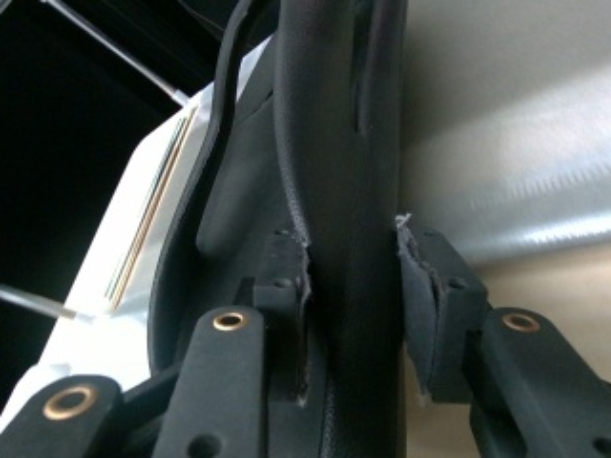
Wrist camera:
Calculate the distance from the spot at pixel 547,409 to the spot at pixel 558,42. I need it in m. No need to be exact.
I'd say 0.16 metres.
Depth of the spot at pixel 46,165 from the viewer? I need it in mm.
It's about 1176 millimetres away.
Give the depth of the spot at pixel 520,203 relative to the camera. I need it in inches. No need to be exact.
Approximately 5 inches.
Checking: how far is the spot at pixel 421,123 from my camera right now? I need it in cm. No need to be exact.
The spot at pixel 421,123 sits about 19 centimetres away.
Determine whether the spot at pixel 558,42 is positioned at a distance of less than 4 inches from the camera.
nope
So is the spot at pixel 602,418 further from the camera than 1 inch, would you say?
yep
